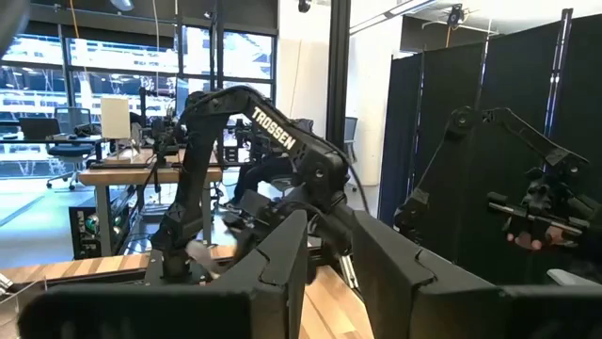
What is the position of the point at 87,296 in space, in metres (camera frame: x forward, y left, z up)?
(0.035, 0.025, -0.014)

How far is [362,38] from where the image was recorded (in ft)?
13.10

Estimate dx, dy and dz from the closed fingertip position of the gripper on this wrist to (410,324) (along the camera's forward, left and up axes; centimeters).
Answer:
(-4.8, -1.2, -1.2)

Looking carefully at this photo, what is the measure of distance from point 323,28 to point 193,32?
1.74 metres

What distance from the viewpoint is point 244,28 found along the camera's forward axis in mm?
4137

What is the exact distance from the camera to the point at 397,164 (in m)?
2.90

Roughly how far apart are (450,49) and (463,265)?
1.67 metres

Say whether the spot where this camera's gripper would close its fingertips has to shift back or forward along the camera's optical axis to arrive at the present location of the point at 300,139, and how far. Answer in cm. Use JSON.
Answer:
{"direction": "forward", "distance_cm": 37.8}

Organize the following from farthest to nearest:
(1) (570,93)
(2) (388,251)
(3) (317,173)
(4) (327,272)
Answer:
(1) (570,93) > (4) (327,272) > (3) (317,173) > (2) (388,251)

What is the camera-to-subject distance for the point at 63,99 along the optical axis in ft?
11.93

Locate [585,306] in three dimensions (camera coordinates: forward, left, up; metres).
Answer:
(0.036, -0.033, -0.016)

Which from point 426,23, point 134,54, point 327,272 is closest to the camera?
point 327,272

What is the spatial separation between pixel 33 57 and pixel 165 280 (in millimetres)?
4295

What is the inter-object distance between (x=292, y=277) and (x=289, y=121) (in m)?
0.45

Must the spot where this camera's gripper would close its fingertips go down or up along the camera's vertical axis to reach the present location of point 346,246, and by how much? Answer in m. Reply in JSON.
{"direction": "down", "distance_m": 0.095}

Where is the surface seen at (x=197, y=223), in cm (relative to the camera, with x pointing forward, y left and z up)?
(65.3, 22.7, -11.0)

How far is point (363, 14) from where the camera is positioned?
384.3 centimetres

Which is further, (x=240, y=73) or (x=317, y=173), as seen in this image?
(x=240, y=73)

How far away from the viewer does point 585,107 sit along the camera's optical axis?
5.135ft

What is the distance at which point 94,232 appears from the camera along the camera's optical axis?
213.7 cm

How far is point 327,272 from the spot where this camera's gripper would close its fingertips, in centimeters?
66.6

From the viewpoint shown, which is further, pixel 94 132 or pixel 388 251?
pixel 94 132

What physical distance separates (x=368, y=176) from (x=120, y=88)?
3.36 meters

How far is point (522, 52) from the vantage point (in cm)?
183.7

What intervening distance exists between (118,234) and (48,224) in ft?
4.66

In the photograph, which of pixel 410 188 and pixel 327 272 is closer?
pixel 327 272

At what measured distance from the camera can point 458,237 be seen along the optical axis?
2.37 metres
